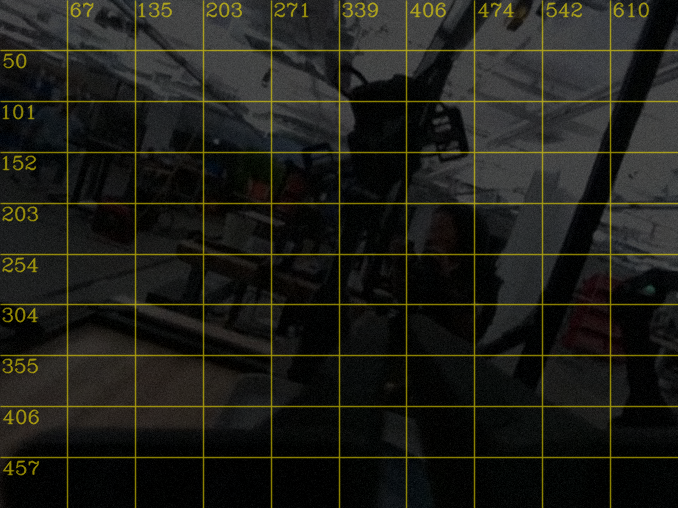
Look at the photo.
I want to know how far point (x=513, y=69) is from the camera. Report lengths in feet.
13.5
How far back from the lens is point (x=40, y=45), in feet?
17.2
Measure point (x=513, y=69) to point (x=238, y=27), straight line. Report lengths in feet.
9.5
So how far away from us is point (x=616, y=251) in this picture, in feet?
16.3
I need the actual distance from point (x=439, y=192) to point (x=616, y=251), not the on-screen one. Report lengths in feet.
6.8
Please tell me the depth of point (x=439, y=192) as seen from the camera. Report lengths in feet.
17.3
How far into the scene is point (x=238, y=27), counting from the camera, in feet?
16.3
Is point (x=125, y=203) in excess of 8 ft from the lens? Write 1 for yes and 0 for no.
1
